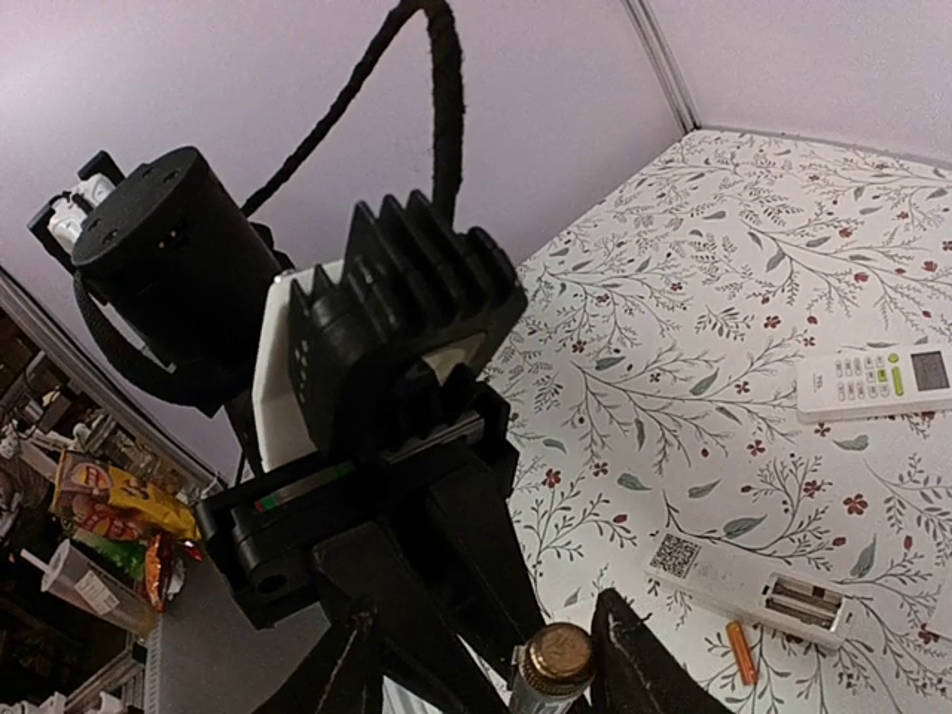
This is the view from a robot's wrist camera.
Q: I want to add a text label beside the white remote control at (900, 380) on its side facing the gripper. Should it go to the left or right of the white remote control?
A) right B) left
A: B
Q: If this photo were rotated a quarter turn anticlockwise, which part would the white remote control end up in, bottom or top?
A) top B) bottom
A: A
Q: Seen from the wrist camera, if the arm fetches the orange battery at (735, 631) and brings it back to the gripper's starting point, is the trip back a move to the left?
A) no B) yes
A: B
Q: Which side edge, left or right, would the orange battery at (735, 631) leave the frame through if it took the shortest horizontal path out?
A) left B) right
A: B
